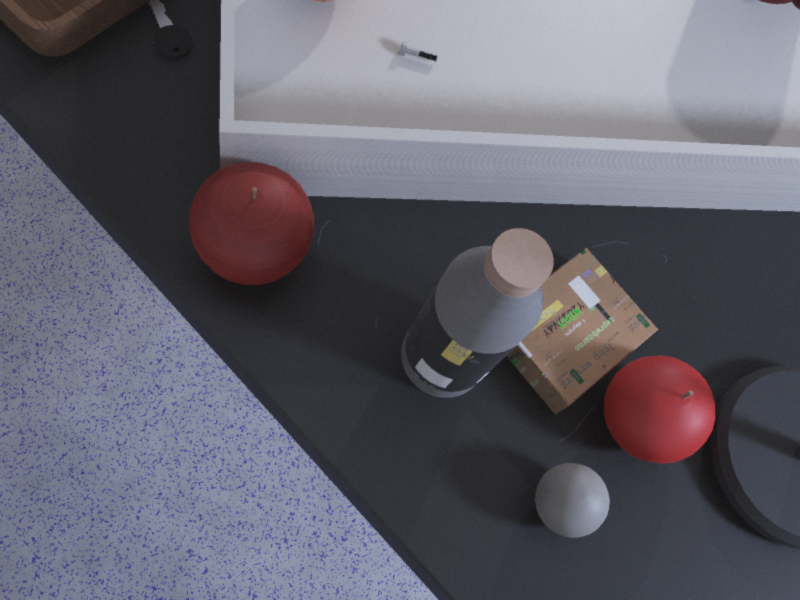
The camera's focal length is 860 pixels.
> Camera-wise, the bottle at pixel [477, 313] or point [646, 170], which is closer?
the bottle at pixel [477, 313]
> Camera-wise, the bolt at pixel [416, 52] or the ball at pixel [572, 500], which is closer?
the ball
> Camera-wise, point [654, 200] or point [306, 426], which is closer?
point [306, 426]
> Camera-wise, the box at pixel [579, 332] or point [55, 235], which is closer?
the box at pixel [579, 332]
> Camera-wise, point [236, 138] or point [729, 54], which is closer?
point [236, 138]
